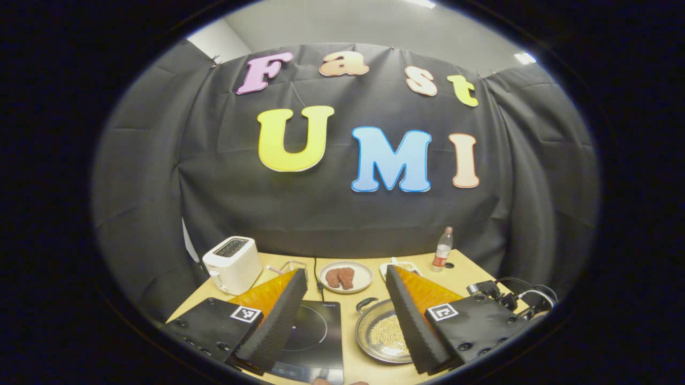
### Guess how far the tabletop at 368,291 is from the lens.
Approximately 52.6 cm.

### Guess how far the point at 405,135 is from the lens.
Approximately 73.9 cm.

### Guess how far the point at 288,143 is from the lens.
Approximately 73.3 cm.

### Guess how far the point at 408,217 is from the lens.
Approximately 78.2 cm.

